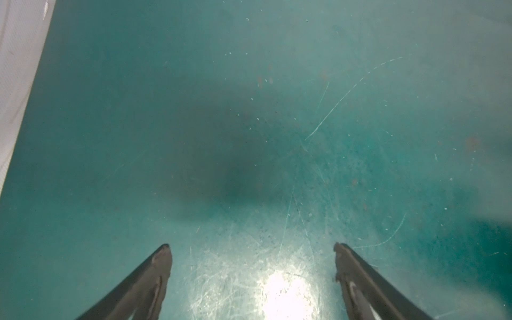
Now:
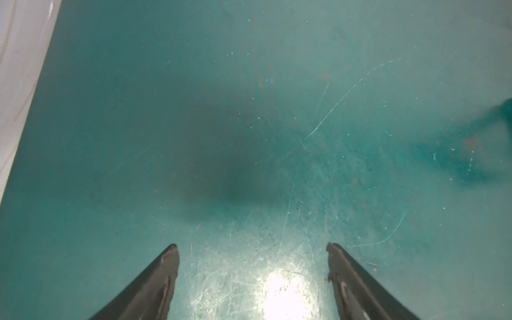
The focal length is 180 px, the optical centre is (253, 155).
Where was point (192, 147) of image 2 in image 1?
[190, 148]
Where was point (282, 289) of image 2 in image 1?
[283, 291]
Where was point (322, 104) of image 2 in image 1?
[322, 104]
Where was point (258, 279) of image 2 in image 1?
[258, 282]
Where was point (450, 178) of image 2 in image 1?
[452, 179]
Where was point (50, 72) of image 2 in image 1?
[46, 73]
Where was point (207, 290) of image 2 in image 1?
[207, 293]
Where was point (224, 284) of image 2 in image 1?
[224, 287]
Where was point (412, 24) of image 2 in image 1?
[413, 22]
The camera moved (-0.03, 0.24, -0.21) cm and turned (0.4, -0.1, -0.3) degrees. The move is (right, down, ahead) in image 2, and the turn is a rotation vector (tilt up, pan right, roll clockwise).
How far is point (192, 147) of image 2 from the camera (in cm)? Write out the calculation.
Same point in image 1: (190, 148)
Lens distortion: small
Corrected for the turn = (190, 148) rotated by (-0.4, 0.1, 0.3) degrees = (190, 149)
Parallax in x = 190 − 192 = -2 px, too small to triangulate
Depth by eye ≈ 15.7 cm
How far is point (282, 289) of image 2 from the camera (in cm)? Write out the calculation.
Same point in image 1: (283, 291)
Lens distortion: small, but non-square pixels can throw off triangulation
Depth by eye ≈ 15.1 cm
